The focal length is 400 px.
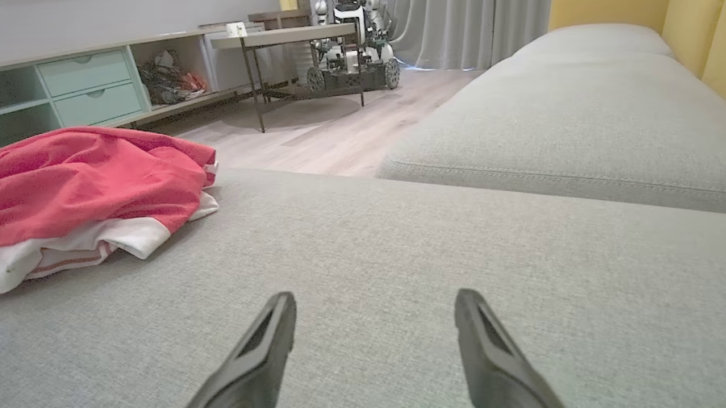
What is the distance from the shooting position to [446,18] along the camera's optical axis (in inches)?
127.09

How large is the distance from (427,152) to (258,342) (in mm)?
524

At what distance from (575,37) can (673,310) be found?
1685mm

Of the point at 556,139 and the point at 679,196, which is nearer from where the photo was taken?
the point at 679,196

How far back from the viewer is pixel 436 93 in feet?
8.420

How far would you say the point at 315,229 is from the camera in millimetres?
321

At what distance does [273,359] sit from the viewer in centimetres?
8.4

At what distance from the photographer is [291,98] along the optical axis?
2.775m

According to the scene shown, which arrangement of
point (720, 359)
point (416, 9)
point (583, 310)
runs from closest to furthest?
point (720, 359)
point (583, 310)
point (416, 9)

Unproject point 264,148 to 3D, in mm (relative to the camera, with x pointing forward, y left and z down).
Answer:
(1858, 444, -249)

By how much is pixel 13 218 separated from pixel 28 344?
0.372 ft

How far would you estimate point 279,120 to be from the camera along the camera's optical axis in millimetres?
2325

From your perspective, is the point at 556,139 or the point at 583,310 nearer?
the point at 583,310

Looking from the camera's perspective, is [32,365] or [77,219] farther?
[77,219]

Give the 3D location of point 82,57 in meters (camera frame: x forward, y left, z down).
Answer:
(1.819, 1.248, -0.652)

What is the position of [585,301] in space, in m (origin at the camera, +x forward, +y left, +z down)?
(0.208, -0.119, 0.052)

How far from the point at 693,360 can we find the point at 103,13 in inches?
102.53

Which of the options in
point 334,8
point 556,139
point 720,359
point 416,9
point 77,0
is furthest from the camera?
point 416,9

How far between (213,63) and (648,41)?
2.066 meters

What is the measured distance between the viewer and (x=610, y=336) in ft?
0.605

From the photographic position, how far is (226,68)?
240.5 centimetres

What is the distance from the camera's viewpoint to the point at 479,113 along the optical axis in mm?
662

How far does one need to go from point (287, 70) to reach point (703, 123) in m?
2.923
